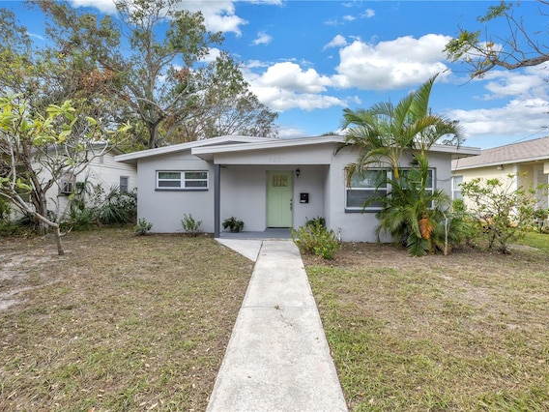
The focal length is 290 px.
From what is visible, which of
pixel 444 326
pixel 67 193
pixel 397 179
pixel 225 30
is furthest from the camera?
pixel 225 30

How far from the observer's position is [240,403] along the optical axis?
209cm

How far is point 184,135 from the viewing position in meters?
22.6

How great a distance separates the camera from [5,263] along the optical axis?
620 centimetres

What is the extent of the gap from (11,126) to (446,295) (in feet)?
20.1

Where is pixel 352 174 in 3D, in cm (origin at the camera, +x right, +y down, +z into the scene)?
(204, -82, 762)

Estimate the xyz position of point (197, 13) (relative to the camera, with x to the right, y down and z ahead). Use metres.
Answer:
(-4.06, -10.24, 15.73)

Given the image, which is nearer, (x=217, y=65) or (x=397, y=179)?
(x=397, y=179)

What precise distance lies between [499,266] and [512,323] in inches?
118

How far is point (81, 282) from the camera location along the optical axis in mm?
4897

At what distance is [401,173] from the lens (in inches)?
308

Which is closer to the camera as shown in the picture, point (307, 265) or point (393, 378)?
point (393, 378)

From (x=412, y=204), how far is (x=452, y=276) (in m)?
2.15

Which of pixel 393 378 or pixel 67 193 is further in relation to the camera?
pixel 67 193

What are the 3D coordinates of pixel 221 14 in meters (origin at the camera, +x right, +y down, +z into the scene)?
(-2.54, -9.28, 14.36)

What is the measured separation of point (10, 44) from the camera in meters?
11.3

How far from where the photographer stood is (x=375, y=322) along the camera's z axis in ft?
11.0

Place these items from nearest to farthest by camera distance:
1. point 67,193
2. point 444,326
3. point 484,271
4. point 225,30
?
point 444,326 < point 484,271 < point 67,193 < point 225,30

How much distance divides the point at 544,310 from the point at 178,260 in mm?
6118

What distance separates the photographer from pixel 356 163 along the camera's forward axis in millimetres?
7573

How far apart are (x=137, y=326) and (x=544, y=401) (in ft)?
12.2

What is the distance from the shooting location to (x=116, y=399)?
2191 millimetres

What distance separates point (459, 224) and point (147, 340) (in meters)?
6.75
